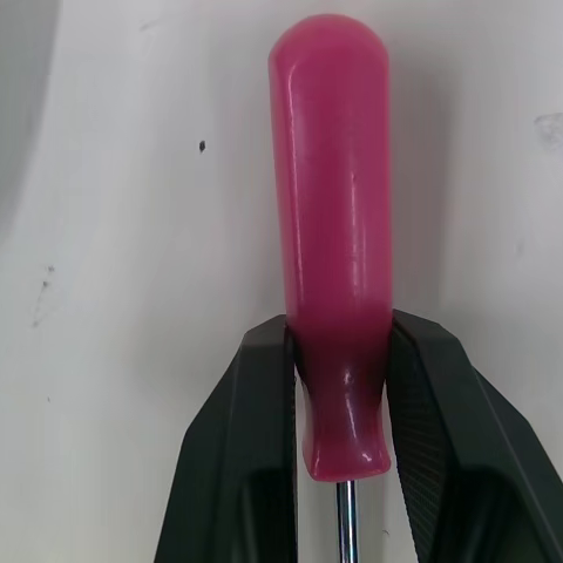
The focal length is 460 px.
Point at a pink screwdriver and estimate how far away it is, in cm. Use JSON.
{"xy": [329, 63], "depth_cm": 7.4}
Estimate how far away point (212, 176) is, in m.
0.100
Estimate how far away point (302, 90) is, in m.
0.075
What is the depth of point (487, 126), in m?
0.089
